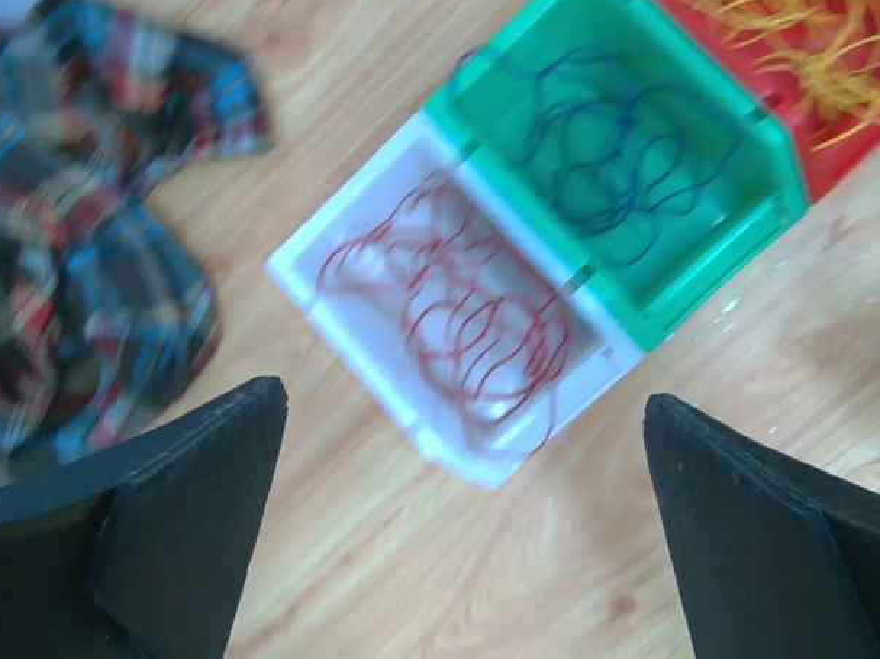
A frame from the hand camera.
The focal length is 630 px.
### How long does the small white plastic bin @ column 357, row 326 measure from end to end?
a: 0.350 m
b: 0.179 m
b

### What's the distance from my viewpoint to the plaid cloth?
a: 0.261 m
b: 0.109 m
c: 0.169 m
d: 0.405 m
d

### What's the distance to the green plastic bin @ column 592, row 10 from the camera position?
a: 0.095 m
b: 0.347 m
c: 0.050 m
d: 0.181 m
b

### depth of the small white plastic bin @ column 357, row 326
a: 0.098 m
b: 0.356 m
c: 0.187 m
b

### Can I get the width of the small white plastic bin @ column 357, row 326?
a: 0.215 m
b: 0.389 m
c: 0.118 m
c

